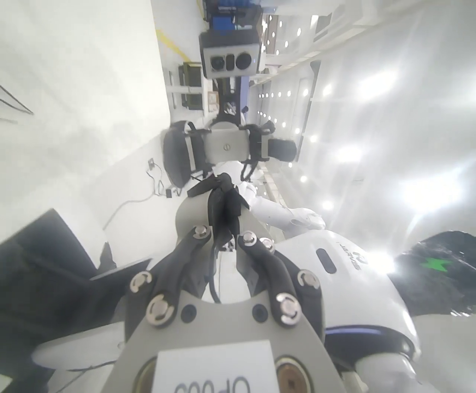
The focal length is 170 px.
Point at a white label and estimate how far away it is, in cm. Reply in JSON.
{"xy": [242, 367], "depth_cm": 4.6}
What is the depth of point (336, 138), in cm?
464.2
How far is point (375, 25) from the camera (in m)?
3.604
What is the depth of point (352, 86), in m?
4.145
